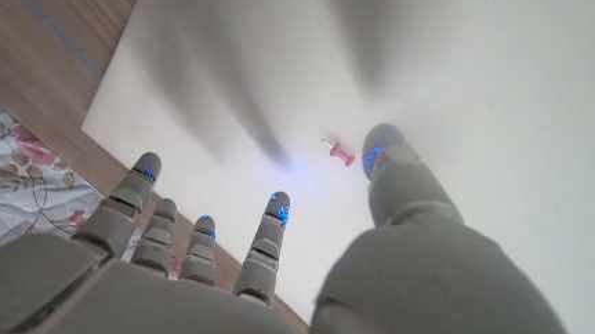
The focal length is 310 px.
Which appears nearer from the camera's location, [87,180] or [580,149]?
[580,149]

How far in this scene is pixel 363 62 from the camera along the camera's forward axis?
0.509 feet

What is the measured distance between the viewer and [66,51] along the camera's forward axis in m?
0.241

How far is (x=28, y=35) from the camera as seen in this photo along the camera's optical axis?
0.810ft

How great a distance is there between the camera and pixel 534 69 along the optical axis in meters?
0.137

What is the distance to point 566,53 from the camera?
0.131 m

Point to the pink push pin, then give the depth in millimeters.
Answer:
(337, 153), 191 millimeters

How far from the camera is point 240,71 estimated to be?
0.591 feet

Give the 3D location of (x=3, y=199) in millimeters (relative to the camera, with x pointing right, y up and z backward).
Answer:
(-403, -38, -363)

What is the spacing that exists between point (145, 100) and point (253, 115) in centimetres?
9.1

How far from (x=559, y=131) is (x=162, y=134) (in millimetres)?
240

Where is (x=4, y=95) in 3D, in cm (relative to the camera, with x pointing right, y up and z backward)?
(-36.4, 8.4, -34.3)

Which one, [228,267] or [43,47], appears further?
[228,267]

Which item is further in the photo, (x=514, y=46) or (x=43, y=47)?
(x=43, y=47)

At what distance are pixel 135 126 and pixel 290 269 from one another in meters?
0.205

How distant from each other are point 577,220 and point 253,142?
6.91 inches

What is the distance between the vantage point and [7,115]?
381 mm

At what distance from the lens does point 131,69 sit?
0.686 ft
